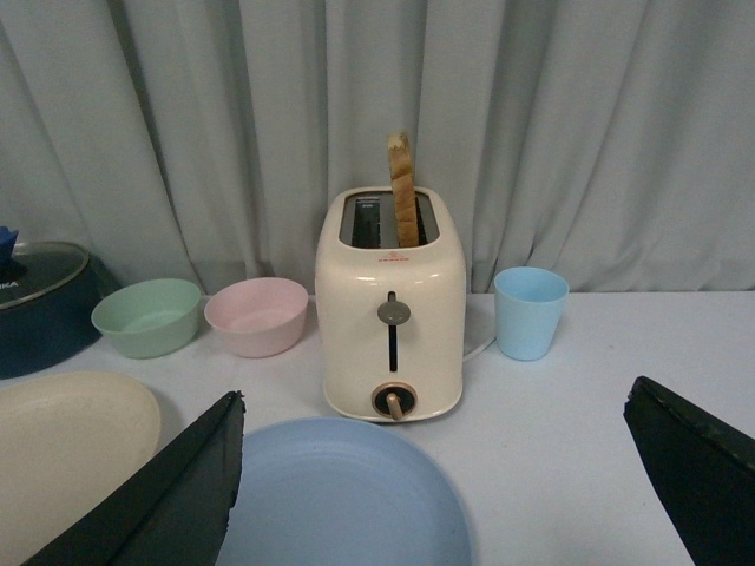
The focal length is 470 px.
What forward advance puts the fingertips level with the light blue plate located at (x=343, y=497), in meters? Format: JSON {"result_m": 0.162}
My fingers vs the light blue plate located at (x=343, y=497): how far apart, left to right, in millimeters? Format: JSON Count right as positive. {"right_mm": -36}
